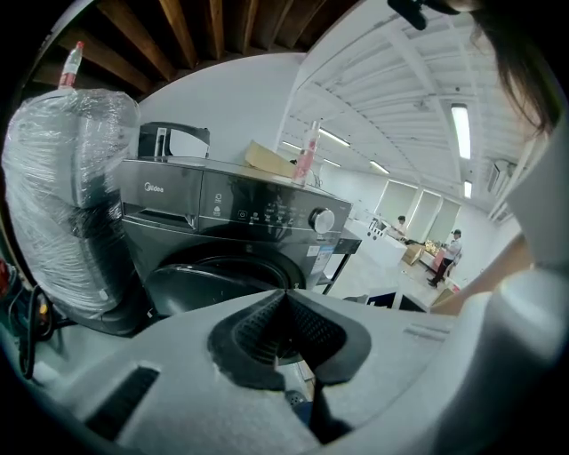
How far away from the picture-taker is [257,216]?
0.278 metres

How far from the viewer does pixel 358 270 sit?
7.455ft

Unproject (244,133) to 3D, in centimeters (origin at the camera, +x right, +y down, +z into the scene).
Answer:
(-44.8, -102.5, 133.2)

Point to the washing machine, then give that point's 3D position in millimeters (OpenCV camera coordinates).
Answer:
[232,209], at (-103, -29, 256)

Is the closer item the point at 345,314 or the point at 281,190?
the point at 345,314

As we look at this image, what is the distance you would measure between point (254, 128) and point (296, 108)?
241.0 cm

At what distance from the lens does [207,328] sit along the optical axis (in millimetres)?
55

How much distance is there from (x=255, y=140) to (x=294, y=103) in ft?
7.428

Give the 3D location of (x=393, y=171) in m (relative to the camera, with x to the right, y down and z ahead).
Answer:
(4.263, -2.064, 4.215)

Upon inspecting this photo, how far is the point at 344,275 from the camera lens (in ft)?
6.631

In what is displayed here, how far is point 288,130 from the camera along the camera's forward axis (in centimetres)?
413.2

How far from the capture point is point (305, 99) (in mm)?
2277

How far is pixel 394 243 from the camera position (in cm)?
261.9

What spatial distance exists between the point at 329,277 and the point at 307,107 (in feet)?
11.652

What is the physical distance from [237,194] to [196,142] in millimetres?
1033

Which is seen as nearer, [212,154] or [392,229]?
[212,154]

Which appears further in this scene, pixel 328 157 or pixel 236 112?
pixel 328 157

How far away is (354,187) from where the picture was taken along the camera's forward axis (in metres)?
5.699
